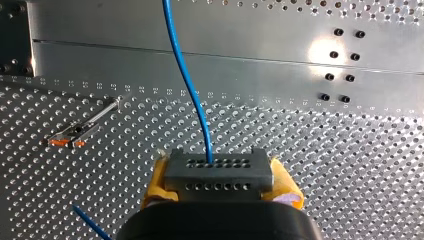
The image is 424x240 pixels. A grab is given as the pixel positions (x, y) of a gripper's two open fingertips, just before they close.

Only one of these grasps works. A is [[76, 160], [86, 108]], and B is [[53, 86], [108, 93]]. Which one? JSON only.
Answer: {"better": "A", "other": "misses"}

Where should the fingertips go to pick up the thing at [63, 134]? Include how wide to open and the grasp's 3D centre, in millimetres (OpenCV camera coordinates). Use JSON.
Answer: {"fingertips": [[47, 130], [99, 137]], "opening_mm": 53, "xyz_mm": [-145, 6, 313]}

